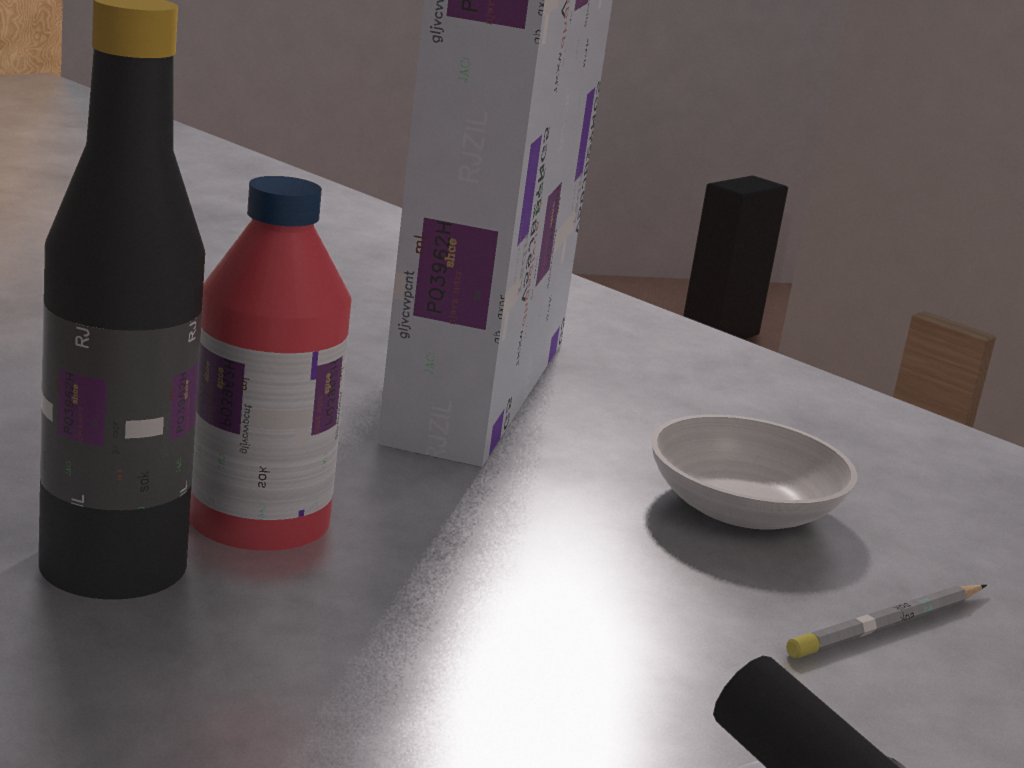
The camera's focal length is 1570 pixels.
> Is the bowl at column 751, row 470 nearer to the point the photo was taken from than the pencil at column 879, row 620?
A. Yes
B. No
B
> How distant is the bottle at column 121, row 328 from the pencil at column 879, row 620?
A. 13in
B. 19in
A
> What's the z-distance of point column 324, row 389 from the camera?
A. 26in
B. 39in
A
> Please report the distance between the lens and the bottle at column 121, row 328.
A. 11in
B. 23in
B
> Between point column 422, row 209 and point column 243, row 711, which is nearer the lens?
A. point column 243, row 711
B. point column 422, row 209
A
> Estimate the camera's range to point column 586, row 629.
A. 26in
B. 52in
A
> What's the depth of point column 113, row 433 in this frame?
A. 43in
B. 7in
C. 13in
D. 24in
D
